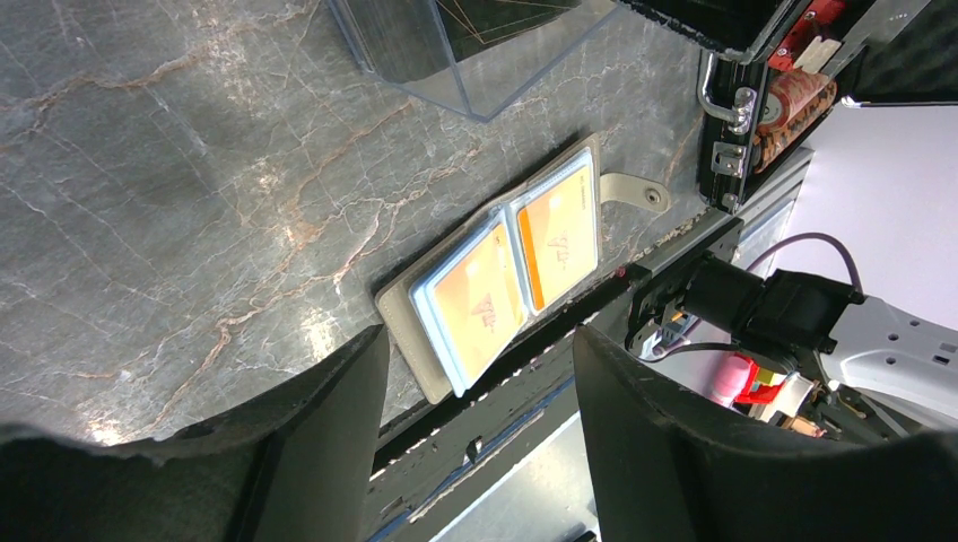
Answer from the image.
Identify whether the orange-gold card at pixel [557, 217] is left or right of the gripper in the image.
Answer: right
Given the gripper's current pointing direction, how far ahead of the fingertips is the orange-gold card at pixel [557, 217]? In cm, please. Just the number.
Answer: 12.4
